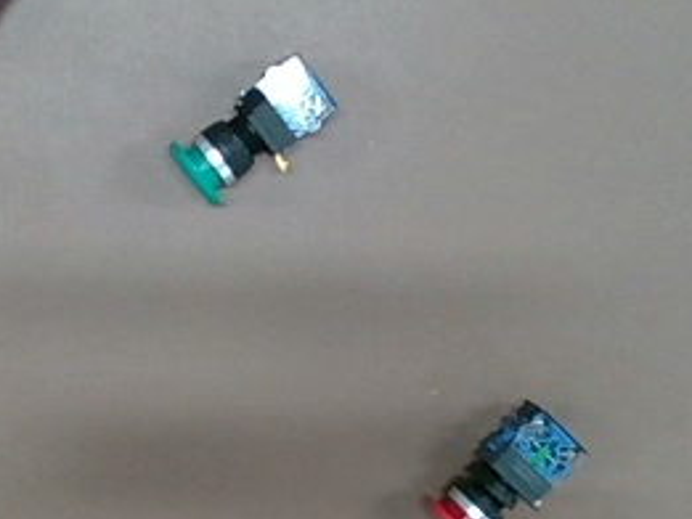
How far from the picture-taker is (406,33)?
524 millimetres

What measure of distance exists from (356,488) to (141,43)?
0.259 meters

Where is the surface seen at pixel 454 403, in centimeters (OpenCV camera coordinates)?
(5.6, 7.7, 55.5)

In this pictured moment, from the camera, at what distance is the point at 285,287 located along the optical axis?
1.750 ft

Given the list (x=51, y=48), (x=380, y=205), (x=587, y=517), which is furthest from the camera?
(x=587, y=517)

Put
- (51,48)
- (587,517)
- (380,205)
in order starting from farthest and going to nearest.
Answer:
(587,517) > (380,205) > (51,48)

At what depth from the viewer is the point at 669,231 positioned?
558 mm

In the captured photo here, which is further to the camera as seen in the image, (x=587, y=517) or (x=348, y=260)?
(x=587, y=517)

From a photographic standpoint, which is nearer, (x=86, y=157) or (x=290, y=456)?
(x=86, y=157)

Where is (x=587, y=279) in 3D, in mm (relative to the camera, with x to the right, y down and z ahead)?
(123, 11, 556)

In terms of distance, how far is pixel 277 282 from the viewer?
532 millimetres

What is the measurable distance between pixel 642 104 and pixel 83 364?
1.034ft

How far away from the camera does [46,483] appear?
53.0 centimetres

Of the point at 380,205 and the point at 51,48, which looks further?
the point at 380,205

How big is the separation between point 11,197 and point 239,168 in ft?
0.390

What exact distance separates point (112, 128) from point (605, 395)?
295 mm

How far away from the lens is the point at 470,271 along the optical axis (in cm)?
54.6

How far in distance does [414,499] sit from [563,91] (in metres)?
0.226

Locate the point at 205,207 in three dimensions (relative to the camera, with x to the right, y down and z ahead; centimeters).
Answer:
(-7.2, -2.6, 52.1)

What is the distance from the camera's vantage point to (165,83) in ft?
1.672

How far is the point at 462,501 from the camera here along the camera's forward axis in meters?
0.535

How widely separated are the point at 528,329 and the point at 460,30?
158 mm

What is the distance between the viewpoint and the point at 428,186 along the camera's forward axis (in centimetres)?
53.7
